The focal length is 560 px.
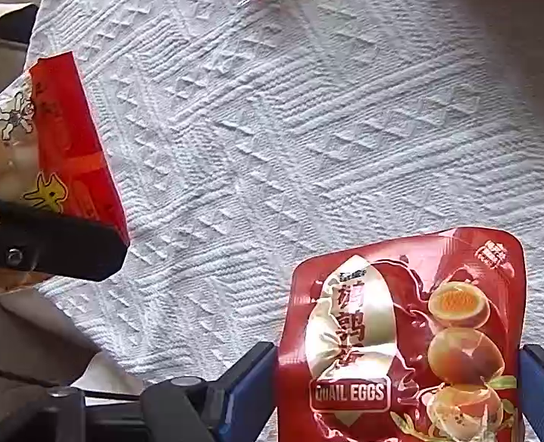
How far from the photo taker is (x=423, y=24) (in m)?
0.247

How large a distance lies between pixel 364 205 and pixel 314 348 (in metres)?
0.138

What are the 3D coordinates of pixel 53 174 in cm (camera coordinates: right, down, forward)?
(-6.2, -1.3, 14.9)

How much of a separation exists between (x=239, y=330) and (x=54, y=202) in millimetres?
178

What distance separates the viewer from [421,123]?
24.8 centimetres

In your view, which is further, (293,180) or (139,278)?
(139,278)

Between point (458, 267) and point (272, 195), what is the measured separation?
0.173 meters

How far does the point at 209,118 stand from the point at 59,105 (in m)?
0.180

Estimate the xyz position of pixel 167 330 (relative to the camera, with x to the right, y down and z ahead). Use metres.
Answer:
(-0.067, 0.067, 0.345)

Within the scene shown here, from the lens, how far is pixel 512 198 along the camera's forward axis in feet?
0.732

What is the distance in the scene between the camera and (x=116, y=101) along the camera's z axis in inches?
14.54

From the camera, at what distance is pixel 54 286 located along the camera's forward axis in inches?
16.25

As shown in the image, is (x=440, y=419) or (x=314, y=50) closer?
(x=440, y=419)

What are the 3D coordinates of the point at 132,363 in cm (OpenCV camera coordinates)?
(-9.5, 9.3, 36.2)

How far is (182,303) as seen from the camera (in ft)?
1.110

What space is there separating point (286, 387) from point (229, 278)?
7.14 inches

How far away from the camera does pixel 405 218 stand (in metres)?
0.253

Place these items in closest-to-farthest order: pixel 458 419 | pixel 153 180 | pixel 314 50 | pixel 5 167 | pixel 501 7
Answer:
pixel 458 419 < pixel 5 167 < pixel 501 7 < pixel 314 50 < pixel 153 180

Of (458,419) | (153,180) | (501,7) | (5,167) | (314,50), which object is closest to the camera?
(458,419)

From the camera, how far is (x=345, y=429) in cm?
12.7

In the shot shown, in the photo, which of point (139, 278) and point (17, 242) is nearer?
point (17, 242)

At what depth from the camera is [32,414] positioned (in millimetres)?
84
